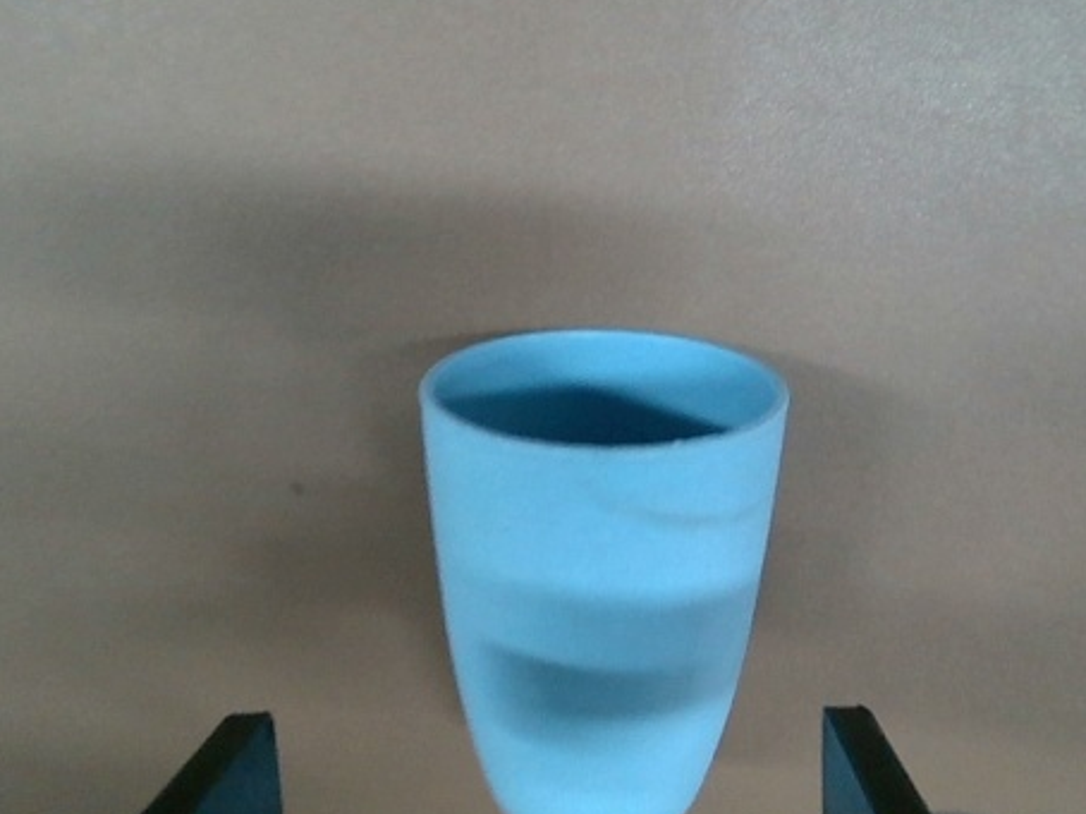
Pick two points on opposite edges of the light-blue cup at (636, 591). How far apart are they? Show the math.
Real span ≈ 6.9 cm
Opposite edges: (443, 591), (757, 591)
Apparent span = 757 − 443 = 314 px
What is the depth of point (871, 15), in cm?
20.7
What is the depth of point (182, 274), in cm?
22.8
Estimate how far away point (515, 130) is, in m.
0.22
